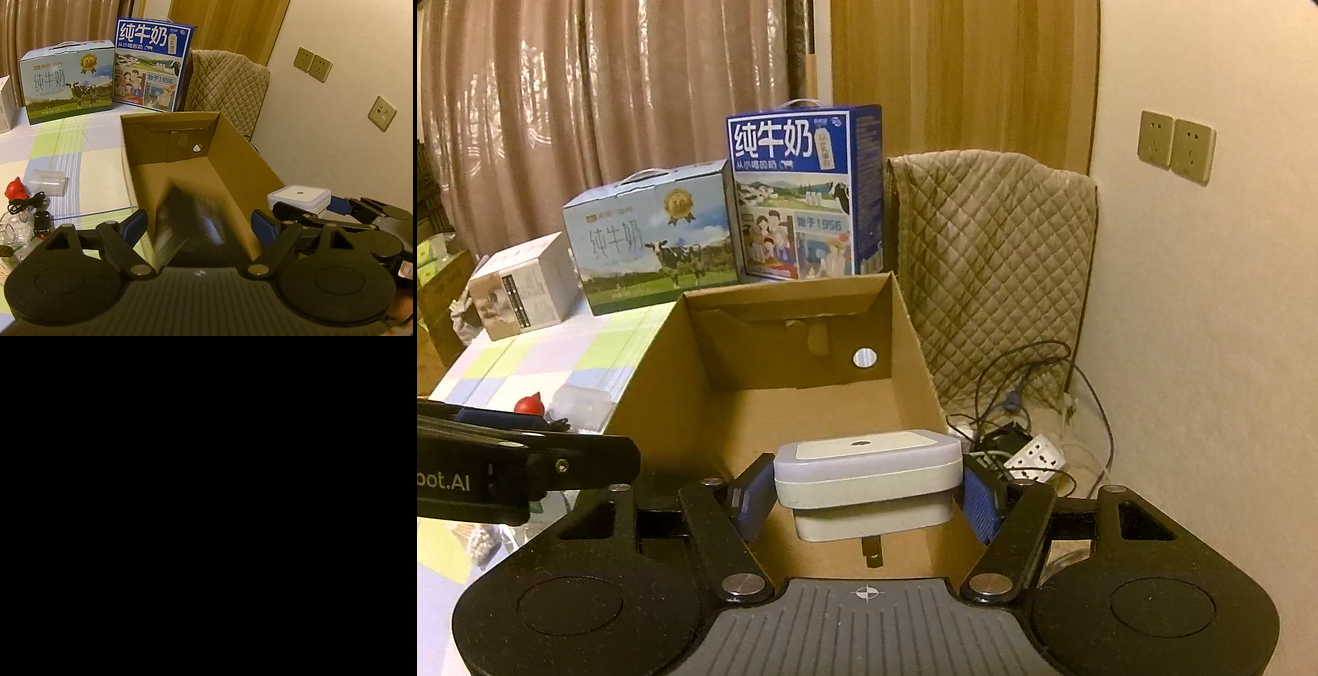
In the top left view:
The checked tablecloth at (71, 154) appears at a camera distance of 39 cm.
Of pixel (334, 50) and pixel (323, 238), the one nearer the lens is pixel (323, 238).
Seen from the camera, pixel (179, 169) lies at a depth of 45 cm.
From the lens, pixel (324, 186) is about 70 cm away.
